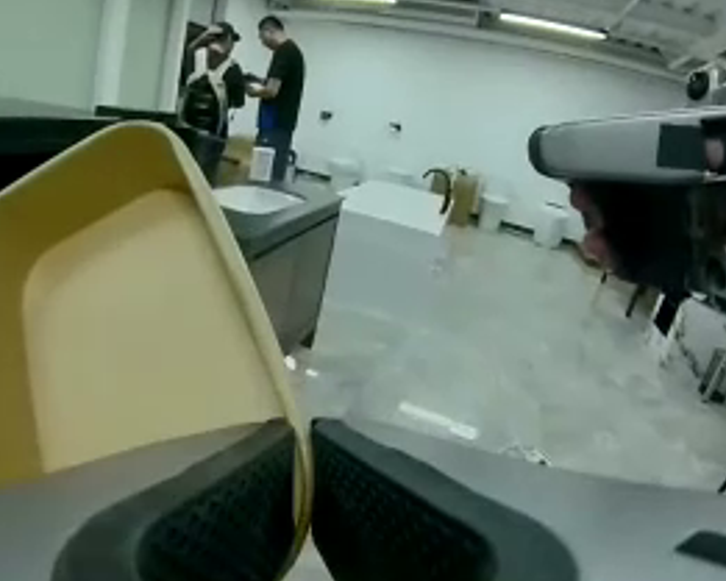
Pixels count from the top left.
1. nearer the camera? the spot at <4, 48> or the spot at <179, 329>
the spot at <179, 329>
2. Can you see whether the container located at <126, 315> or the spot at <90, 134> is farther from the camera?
the spot at <90, 134>
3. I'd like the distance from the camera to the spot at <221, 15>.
4.4 meters
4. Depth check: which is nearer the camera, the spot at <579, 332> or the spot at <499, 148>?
the spot at <579, 332>
